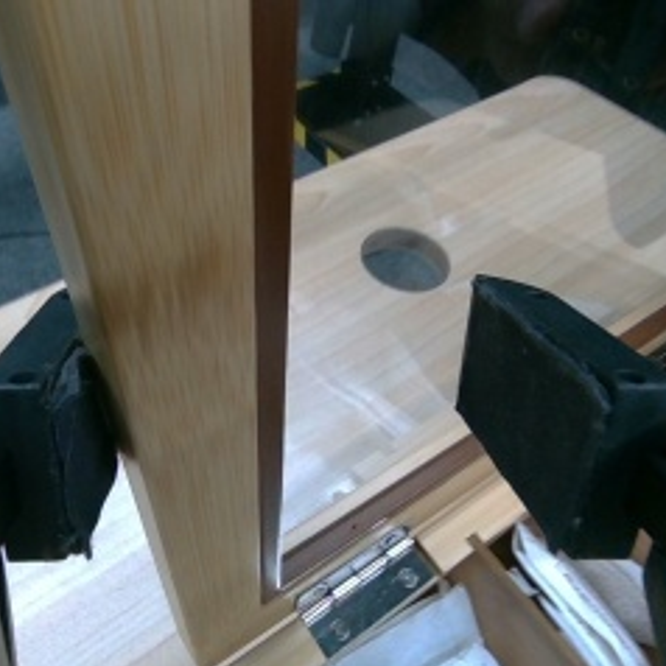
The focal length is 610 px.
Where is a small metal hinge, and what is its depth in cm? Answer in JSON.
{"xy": [379, 580], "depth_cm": 16.0}
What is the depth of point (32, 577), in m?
0.22
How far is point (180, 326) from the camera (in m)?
0.07
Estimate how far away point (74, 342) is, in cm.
8.3
